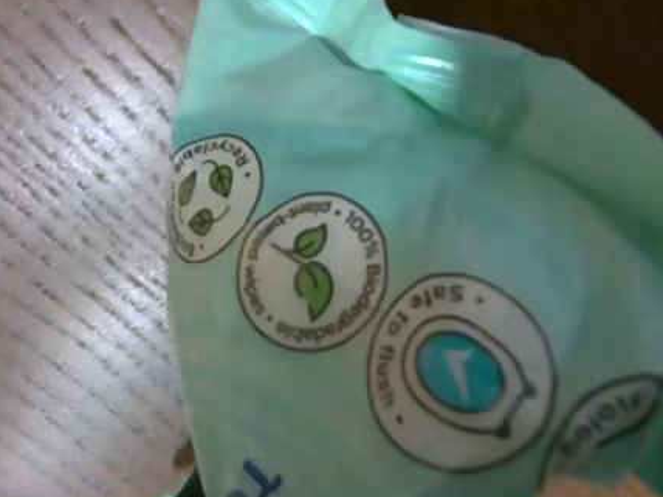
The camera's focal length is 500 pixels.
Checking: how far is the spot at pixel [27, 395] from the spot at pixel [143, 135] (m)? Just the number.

0.067

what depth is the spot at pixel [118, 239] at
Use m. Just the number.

0.091

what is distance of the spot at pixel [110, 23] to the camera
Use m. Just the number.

0.074

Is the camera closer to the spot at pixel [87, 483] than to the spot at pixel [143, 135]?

no

